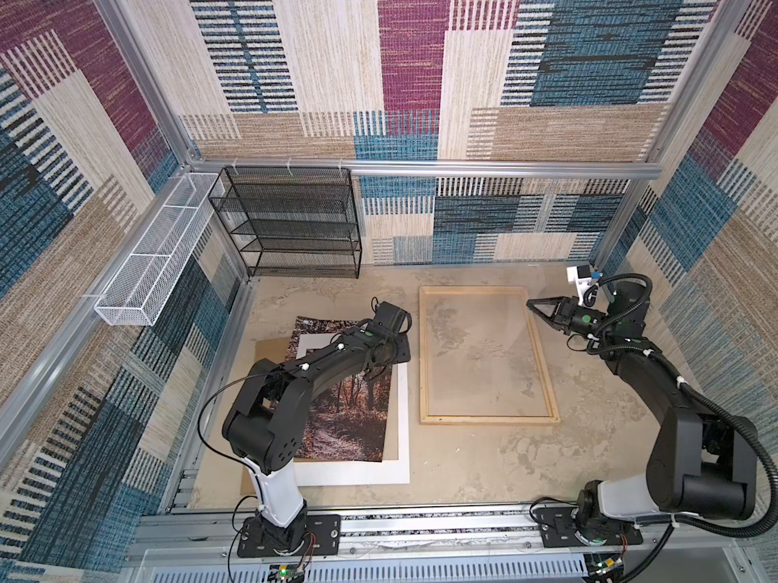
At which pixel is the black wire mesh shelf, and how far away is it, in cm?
(286, 222), 112.7 cm
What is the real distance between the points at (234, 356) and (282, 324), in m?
0.156
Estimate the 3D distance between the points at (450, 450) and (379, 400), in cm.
20.9
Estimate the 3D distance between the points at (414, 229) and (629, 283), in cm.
64.7
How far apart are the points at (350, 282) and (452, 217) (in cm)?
38.4
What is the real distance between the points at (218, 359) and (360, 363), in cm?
63.3
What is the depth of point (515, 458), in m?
0.847
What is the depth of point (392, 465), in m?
0.836
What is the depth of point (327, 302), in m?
1.146
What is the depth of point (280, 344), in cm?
104.4
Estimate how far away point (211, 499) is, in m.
0.799
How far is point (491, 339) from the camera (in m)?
1.053
